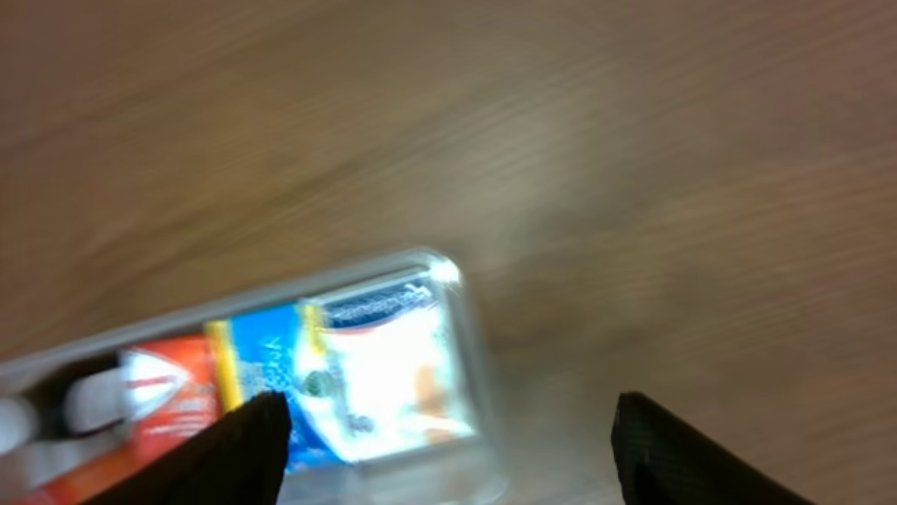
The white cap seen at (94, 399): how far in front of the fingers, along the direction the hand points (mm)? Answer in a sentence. Only counting the approach direction, the white cap seen at (94, 399) is forward of the fingertip plane by 160 mm.
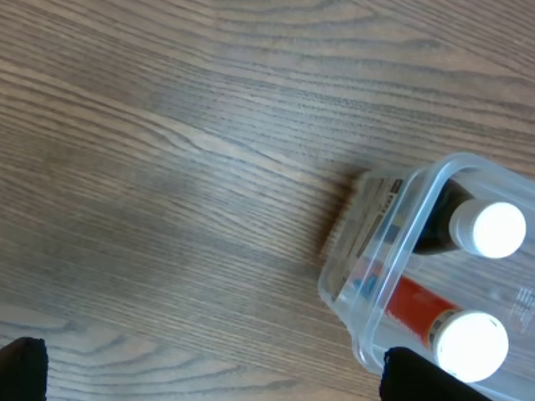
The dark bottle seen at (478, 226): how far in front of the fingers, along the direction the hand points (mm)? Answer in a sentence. Only counting the approach direction, the dark bottle seen at (478, 226) is forward of the fingertip plane by 124 mm.
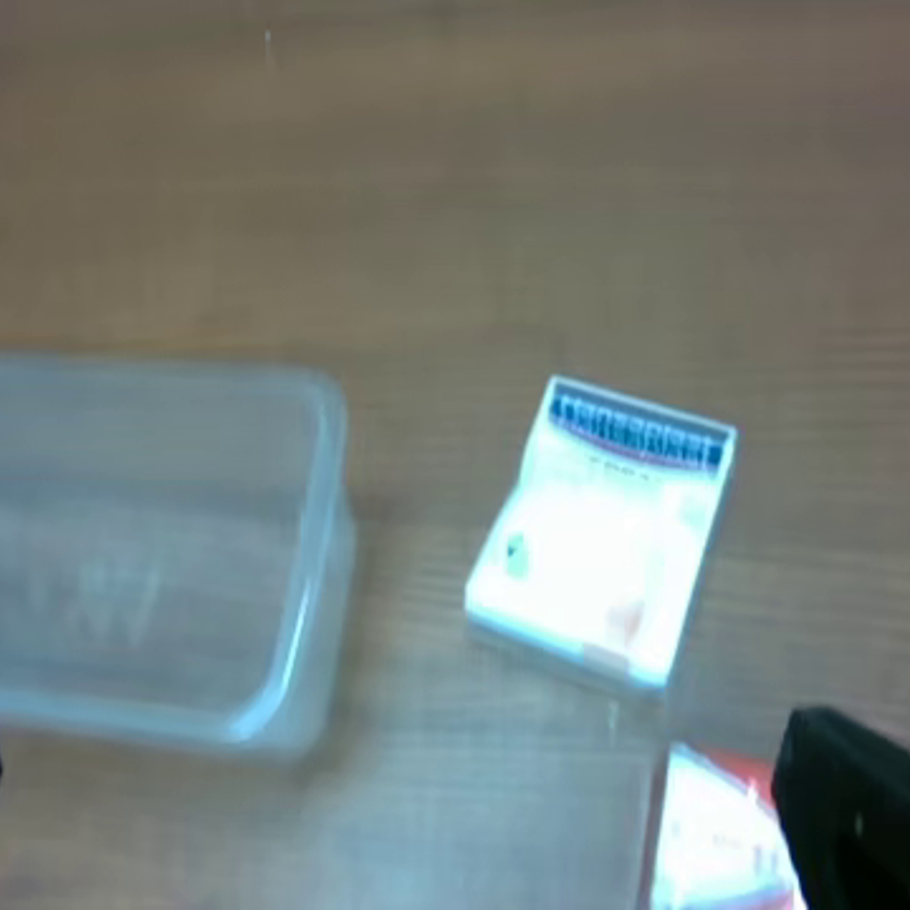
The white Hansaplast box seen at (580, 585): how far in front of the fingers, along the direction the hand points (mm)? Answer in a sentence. Only counting the approach direction, the white Hansaplast box seen at (580, 585) is forward of the fingertip plane by 191 mm.
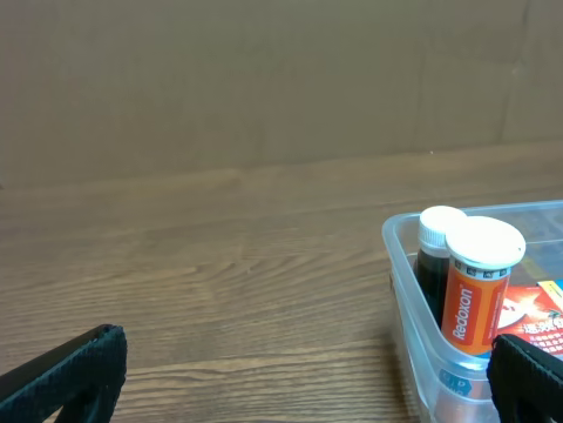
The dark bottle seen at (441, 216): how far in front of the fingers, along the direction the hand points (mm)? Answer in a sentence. Only counting the approach direction, the dark bottle seen at (441, 216) is forward of the fingertip plane by 140 mm.
